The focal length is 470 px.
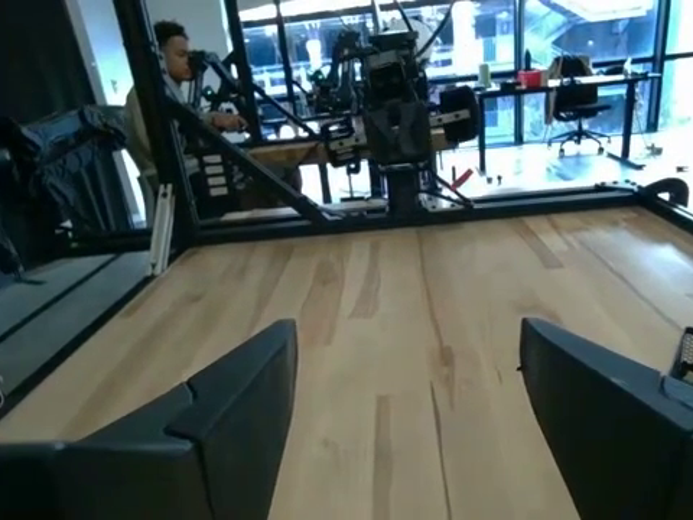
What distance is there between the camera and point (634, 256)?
1.737 ft

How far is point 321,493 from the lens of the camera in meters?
0.28

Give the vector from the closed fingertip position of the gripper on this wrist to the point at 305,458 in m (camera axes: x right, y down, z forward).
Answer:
(-0.044, 0.110, 0.198)

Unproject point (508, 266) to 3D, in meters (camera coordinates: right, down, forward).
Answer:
(0.193, 0.008, 0.551)

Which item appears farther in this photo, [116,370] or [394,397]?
[116,370]

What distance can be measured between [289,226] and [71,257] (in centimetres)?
37.0

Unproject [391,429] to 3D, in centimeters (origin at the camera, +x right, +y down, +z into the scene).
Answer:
(3.1, 11.6, 32.2)

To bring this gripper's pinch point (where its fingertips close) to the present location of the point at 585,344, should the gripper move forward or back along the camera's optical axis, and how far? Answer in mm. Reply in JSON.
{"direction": "back", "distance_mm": 20}

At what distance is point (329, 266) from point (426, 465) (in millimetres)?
366

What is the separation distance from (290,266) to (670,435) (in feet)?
1.96

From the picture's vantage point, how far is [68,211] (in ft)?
2.67

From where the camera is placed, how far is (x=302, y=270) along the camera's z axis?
2.042 ft

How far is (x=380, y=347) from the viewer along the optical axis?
0.42m

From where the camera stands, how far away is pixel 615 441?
0.07 metres

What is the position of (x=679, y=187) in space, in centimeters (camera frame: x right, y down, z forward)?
(50.8, -11.2, 68.5)

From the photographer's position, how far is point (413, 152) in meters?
0.55

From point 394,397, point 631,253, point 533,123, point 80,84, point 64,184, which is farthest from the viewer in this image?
point 533,123

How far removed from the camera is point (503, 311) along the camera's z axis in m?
0.45

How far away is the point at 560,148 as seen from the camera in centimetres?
404.9

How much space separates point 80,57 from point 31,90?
0.41 metres

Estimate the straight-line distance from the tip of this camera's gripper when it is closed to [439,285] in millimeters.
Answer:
429

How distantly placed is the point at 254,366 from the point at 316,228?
692 mm

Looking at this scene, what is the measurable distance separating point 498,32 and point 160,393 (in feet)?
13.88

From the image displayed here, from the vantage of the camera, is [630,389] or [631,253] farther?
[631,253]

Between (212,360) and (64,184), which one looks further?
(64,184)

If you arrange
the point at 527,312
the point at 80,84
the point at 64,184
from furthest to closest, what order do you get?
the point at 80,84 > the point at 64,184 > the point at 527,312

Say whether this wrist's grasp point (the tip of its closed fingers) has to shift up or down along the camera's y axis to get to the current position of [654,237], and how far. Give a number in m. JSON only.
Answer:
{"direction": "up", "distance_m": 0.047}
